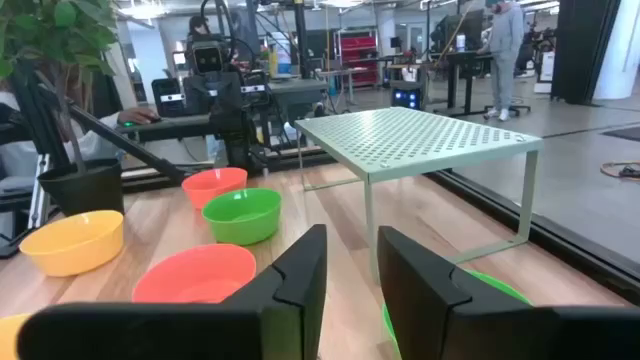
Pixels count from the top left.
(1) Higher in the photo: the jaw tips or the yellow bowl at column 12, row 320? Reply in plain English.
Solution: The jaw tips are higher in the photo.
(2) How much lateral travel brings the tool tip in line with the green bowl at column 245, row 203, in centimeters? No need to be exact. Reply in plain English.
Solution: To line the gripper up with the green bowl at column 245, row 203, it needs to move 14 cm left.
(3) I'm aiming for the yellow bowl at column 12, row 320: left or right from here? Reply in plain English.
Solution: To reach the yellow bowl at column 12, row 320, the hand has to go left.
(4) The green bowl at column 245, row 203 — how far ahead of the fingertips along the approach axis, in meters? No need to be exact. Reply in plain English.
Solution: To be level with the green bowl at column 245, row 203, the gripper must still advance 0.39 m.
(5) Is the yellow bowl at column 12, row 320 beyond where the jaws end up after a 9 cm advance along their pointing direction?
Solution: Yes.
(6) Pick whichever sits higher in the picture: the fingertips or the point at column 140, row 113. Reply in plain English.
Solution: In the picture, the point at column 140, row 113 appears higher than the fingertips.
